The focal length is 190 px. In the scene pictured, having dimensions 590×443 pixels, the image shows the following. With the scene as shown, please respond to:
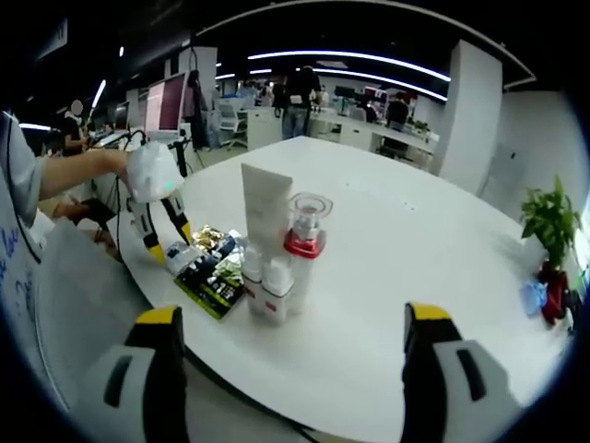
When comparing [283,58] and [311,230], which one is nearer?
[311,230]

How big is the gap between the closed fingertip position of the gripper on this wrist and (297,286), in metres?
0.08

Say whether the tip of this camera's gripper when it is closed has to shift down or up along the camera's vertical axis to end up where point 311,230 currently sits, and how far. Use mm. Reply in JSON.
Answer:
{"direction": "up", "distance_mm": 47}

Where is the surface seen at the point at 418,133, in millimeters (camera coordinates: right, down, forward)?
(2973, -2088, 3595)

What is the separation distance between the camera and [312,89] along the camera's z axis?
2.06 meters

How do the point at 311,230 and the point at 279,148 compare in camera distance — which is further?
the point at 279,148

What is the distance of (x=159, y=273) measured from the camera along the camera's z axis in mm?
270

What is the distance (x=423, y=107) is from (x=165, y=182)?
5.62 m

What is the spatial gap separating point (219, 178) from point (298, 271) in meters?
0.49

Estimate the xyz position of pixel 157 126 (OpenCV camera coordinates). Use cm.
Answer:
(-53.7, -36.9, 55.7)

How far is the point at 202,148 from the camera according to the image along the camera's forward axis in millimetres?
3184

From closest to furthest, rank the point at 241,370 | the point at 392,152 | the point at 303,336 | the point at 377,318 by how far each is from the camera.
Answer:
the point at 241,370 < the point at 303,336 < the point at 377,318 < the point at 392,152

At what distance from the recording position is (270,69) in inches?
156.74

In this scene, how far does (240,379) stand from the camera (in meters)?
0.16

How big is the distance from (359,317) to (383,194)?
17.38 inches

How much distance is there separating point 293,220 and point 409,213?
45.7cm

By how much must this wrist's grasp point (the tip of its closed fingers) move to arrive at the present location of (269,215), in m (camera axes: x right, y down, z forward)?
(-0.035, -0.060, 0.059)

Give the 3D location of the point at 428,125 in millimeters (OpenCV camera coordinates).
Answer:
(3481, -2475, 3670)

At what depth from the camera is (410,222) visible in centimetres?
45.0

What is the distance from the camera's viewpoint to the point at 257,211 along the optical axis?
0.19 m

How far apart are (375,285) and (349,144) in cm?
227.8

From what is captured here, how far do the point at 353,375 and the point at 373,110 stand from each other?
13.731ft

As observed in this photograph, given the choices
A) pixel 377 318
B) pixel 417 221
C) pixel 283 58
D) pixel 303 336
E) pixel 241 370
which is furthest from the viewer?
pixel 283 58

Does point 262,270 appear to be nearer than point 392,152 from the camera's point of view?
Yes

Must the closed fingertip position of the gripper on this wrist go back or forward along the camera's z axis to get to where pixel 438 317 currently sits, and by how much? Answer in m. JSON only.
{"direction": "back", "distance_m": 0.055}

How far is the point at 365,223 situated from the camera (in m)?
0.43

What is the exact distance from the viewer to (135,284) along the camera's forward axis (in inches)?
9.59
